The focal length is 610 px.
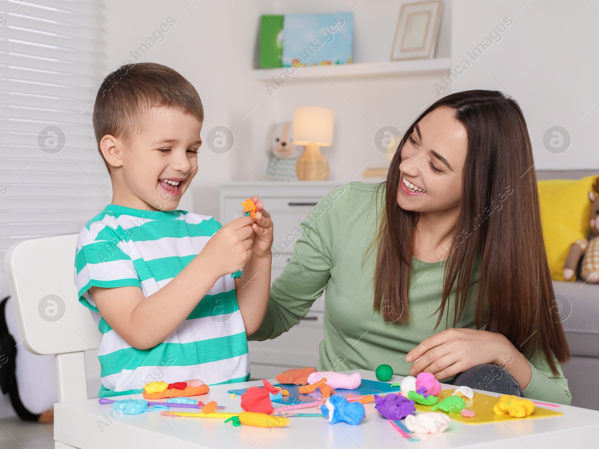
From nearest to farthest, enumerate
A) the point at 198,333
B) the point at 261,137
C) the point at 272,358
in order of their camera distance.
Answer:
the point at 198,333 < the point at 272,358 < the point at 261,137

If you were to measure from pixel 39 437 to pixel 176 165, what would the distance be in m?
1.47

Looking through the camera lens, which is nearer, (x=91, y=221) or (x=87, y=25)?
(x=91, y=221)

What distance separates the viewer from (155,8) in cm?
286

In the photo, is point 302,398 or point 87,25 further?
point 87,25

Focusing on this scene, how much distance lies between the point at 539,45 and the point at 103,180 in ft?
6.80

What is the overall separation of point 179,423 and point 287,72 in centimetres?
315

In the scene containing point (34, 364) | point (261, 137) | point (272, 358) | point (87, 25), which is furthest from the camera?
point (261, 137)

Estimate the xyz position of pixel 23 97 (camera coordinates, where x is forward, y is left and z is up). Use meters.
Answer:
(2.36, 1.06, 0.49)

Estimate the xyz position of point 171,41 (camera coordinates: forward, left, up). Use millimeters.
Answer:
(2921, 610, 873)

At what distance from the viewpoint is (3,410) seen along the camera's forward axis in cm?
225

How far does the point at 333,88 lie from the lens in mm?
3571

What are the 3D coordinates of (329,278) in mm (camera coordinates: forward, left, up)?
(1251, -62, -110)

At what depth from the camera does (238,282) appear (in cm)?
104

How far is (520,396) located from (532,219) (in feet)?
1.20

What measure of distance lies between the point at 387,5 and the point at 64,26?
1.77 meters

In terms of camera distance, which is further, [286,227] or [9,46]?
[286,227]

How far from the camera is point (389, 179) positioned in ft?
3.85

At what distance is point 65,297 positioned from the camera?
955 millimetres

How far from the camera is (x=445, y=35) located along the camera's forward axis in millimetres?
3271

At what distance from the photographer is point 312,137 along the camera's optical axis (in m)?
3.21

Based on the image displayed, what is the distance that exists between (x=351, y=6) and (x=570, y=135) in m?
1.47

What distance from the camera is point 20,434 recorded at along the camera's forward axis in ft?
6.66
